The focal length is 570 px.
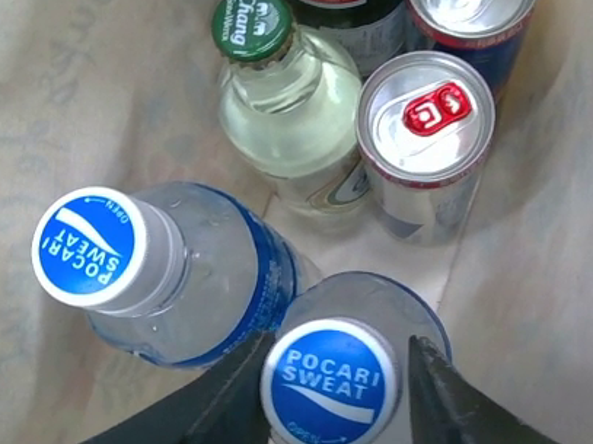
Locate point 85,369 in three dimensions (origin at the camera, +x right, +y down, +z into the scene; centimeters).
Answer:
(-7.5, 5.3, 21.2)

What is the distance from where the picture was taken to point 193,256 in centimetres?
16.8

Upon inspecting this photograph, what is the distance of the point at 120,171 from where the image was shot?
8.88 inches

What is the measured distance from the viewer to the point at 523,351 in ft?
0.716

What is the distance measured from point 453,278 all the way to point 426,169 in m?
0.127

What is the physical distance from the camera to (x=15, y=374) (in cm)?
17.4

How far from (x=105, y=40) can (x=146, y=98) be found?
35 mm

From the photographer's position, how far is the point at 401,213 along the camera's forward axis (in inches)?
9.96

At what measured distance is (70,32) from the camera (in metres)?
0.187

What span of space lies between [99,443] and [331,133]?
16.9 centimetres

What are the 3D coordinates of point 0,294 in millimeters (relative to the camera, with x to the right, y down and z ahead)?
(-83, 21, 171)

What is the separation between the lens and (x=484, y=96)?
8.12 inches

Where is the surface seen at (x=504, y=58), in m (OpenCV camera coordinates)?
(0.087, -0.068, 0.231)

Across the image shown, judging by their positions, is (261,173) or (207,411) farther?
(261,173)

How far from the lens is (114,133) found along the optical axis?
22.1 cm

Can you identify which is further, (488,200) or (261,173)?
(488,200)

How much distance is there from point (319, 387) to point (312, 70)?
133 millimetres

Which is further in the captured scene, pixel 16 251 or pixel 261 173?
pixel 261 173

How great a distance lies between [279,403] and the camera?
0.391ft

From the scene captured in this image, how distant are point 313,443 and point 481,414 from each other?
0.041 metres

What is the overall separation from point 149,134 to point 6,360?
10.7cm

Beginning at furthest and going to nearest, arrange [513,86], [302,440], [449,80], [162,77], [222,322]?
1. [513,86]
2. [162,77]
3. [449,80]
4. [222,322]
5. [302,440]

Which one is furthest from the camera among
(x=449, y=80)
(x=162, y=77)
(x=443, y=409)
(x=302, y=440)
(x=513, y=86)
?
(x=513, y=86)
